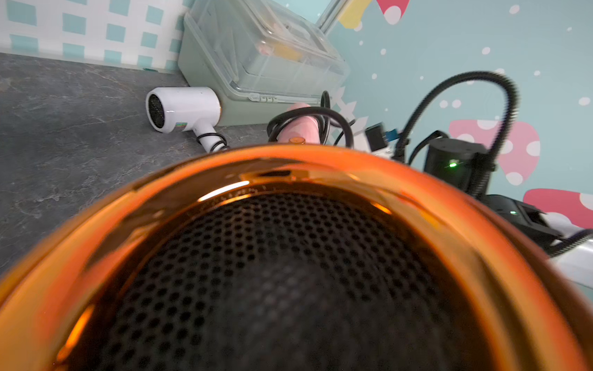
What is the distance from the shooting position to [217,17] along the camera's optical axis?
0.41 meters

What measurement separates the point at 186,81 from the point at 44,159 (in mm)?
318

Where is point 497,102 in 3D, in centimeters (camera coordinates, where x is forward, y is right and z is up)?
(56.7, 47.5, 18.6)

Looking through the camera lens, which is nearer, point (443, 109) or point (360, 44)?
point (443, 109)

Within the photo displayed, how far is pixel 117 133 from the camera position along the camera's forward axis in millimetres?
358

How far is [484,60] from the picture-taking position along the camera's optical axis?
56.0 cm

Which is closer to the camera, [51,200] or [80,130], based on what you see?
[51,200]

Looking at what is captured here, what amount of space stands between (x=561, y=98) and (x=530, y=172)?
0.511ft

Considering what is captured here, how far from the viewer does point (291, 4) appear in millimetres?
607

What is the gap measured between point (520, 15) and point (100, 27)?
0.85m

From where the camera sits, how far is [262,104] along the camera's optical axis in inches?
20.13

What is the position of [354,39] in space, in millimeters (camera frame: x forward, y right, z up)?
(705, 178, 422)

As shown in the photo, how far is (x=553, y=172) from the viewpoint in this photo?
1.794 feet

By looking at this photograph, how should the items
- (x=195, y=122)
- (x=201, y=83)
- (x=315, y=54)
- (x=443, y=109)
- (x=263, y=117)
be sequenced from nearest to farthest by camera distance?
(x=195, y=122) < (x=201, y=83) < (x=315, y=54) < (x=263, y=117) < (x=443, y=109)

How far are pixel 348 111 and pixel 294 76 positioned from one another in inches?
12.12

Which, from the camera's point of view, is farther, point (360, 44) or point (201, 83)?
point (360, 44)

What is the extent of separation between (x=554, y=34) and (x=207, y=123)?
0.72m

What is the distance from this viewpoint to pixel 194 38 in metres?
0.45

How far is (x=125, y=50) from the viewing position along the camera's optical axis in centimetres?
44.4

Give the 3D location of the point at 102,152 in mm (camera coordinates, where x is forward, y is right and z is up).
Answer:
(330, -287, 47)

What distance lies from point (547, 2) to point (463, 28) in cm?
13.7

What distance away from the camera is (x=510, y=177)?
0.59m

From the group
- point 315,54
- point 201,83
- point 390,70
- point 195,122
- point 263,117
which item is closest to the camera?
point 195,122
